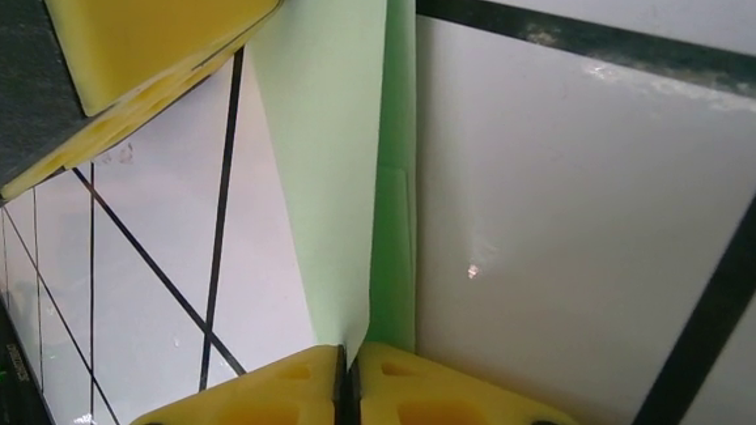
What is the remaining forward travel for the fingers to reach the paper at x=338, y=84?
22 mm.
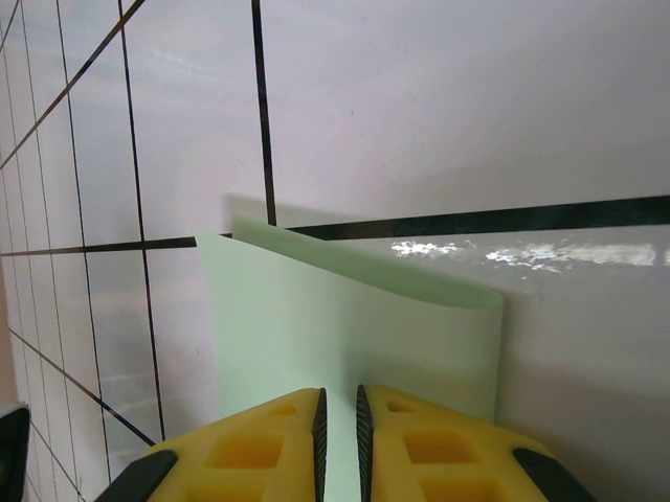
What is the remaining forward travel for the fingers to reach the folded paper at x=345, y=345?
12 mm.
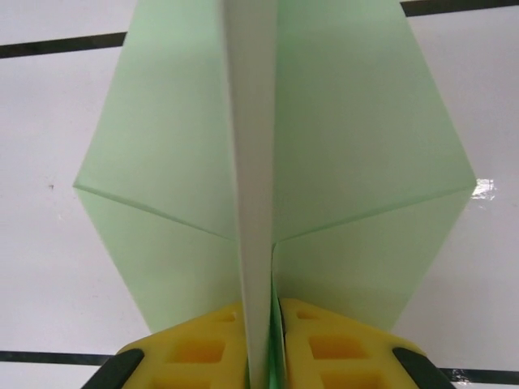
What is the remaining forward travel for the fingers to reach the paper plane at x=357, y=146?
16 mm.
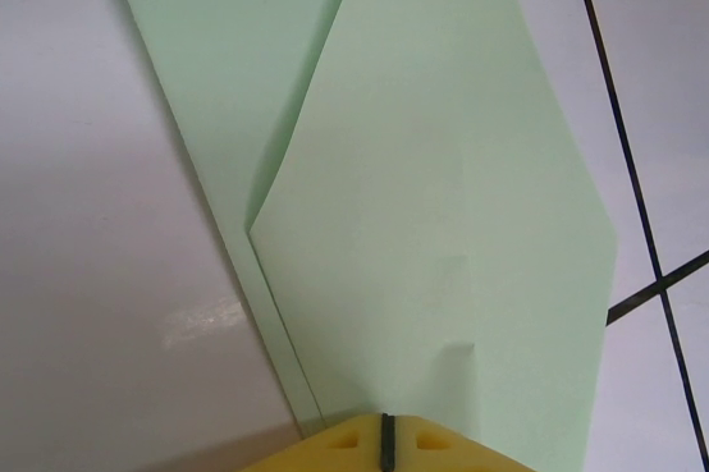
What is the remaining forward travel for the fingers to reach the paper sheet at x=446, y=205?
37 mm.
